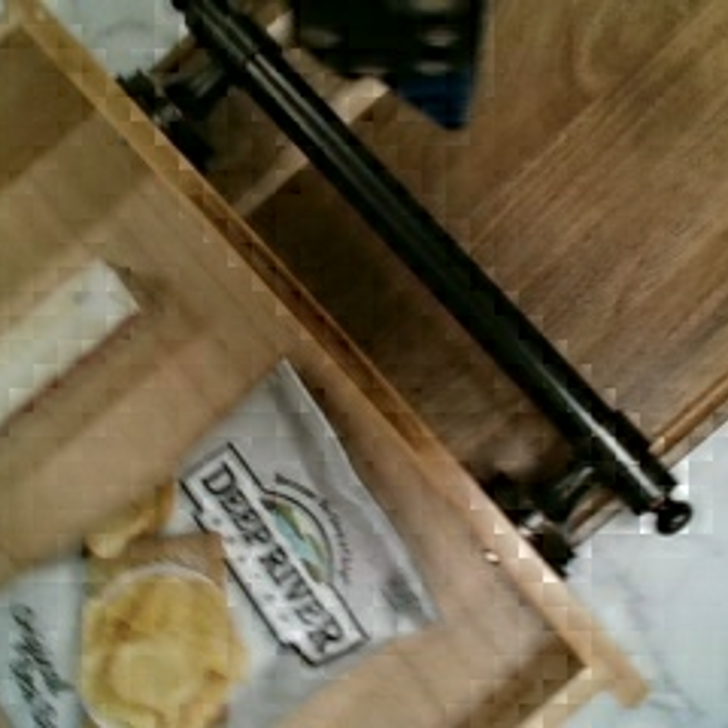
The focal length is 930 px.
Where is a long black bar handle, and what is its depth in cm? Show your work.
Location: (608, 441)
Endpoints: (417, 275), (454, 240)
Apparent span = sqrt((454 - 417)**2 + (275 - 240)**2) = 51 px
Physical span ~ 2.1 cm
Distance = focal length * physical span / apparent span = 930 * 2.1 / 51 = 38.3 cm
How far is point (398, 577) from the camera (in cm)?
39.4
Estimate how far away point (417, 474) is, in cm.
41.9
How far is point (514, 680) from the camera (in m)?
0.394
